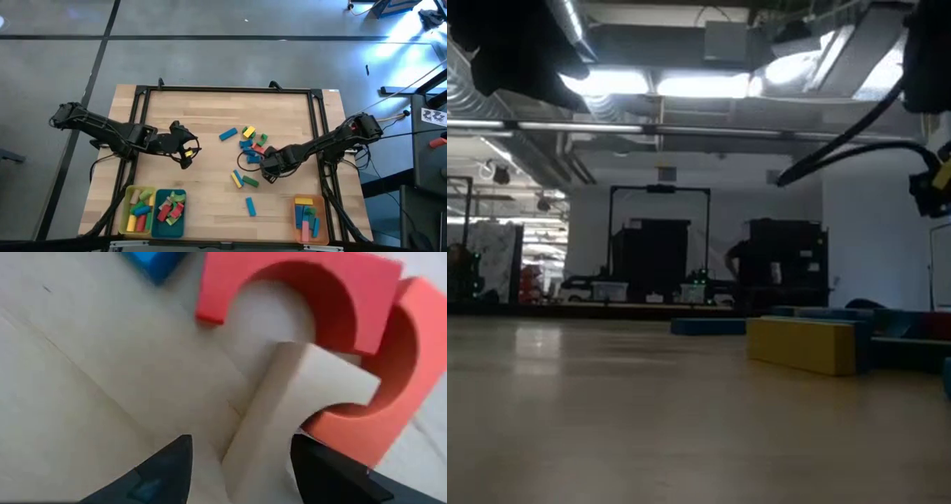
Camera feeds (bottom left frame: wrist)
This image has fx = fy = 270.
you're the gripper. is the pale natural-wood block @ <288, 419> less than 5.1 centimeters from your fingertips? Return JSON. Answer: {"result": true}
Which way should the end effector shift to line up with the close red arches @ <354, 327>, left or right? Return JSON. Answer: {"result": "right"}
